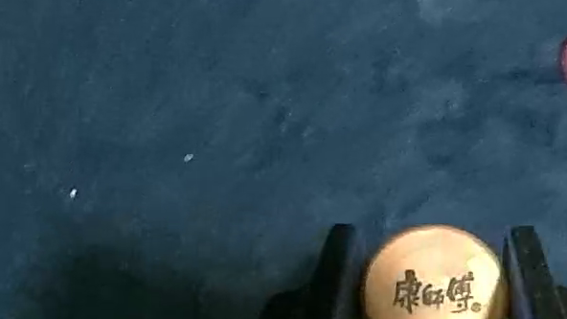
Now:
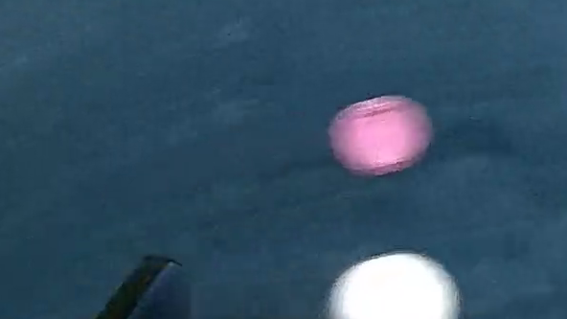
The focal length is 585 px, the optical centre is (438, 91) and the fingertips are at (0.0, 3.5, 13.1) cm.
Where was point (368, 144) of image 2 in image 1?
out of view
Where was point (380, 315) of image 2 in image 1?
out of view
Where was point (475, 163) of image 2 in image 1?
out of view
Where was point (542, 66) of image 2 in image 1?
out of view
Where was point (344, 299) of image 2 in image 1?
out of view
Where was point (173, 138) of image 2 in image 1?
[364, 26]
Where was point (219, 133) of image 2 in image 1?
[420, 29]
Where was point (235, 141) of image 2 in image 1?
[440, 40]
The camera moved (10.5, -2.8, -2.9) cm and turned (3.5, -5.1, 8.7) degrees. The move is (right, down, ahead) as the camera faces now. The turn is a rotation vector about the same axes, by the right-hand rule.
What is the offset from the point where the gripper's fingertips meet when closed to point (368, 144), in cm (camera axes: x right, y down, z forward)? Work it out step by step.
Same point in image 1: out of view, so can't triangulate
Depth: about 23.6 cm
Right of the camera = (x - centre x) * depth / focal length = (368 - 438) * 23.6 / 585 = -2.8 cm
Down from the camera = (y - centre y) * depth / focal length = (144 - 91) * 23.6 / 585 = 2.1 cm
From the fingertips = (right, down, depth) - fingertips = (-2.8, 2.1, 23.6) - (0.0, 3.5, 13.1) = (-2.8, -1.4, 10.5) cm
Would closing now pinch that exact spot? no
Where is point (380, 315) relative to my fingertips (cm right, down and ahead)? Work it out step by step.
Same point in image 1: out of view, so can't triangulate
Depth: about 19.4 cm
Right of the camera: about -2.0 cm
Down from the camera: about 7.9 cm
From the fingertips = (right, down, depth) - fingertips = (-2.0, 7.9, 19.4) - (0.0, 3.5, 13.1) = (-2.0, 4.4, 6.3) cm
Would closing now pinch that exact spot? no
